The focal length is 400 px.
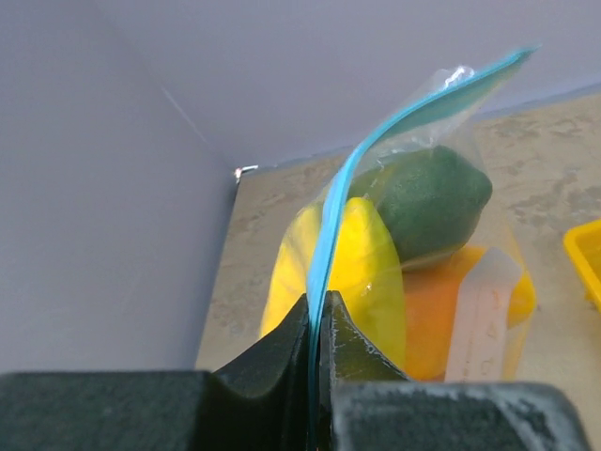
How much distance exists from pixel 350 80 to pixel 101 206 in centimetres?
40.8

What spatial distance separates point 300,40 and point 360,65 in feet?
0.32

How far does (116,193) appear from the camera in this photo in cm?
58.5

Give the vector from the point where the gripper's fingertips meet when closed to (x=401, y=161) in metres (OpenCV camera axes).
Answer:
(0.035, -0.053, 0.022)

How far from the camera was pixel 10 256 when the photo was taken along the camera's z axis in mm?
452

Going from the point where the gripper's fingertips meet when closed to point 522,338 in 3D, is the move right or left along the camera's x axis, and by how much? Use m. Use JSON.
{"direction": "right", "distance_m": 0.228}

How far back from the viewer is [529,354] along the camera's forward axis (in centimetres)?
41.4

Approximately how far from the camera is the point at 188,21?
603 millimetres

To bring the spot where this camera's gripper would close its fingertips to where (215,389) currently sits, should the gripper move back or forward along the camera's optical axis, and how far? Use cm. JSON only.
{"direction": "back", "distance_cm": 11.4}

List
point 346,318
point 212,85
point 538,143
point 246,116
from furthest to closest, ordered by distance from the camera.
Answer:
point 246,116, point 212,85, point 538,143, point 346,318

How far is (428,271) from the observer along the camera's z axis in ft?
0.60

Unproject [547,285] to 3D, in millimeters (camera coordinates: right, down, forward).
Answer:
(292, 70, 444)

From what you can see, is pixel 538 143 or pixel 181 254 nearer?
pixel 538 143

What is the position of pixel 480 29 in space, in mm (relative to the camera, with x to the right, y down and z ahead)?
(256, -279, 548)

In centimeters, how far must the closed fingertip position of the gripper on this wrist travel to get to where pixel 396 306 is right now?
3.3

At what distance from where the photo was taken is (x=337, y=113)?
698mm

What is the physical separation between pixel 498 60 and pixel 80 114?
0.59 meters

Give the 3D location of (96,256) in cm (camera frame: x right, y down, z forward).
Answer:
(-25.7, 4.0, 53.9)

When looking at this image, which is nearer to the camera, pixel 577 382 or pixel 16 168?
pixel 577 382

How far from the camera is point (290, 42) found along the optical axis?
0.61 m

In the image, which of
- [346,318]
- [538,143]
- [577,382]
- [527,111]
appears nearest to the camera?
[346,318]

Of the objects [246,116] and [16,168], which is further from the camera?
[246,116]

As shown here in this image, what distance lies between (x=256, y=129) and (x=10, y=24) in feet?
1.18

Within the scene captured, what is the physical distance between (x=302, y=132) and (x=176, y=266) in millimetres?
319

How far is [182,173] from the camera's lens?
71.4 centimetres

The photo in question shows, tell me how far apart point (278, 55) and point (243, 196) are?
0.27m

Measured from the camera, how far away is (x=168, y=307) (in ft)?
2.06
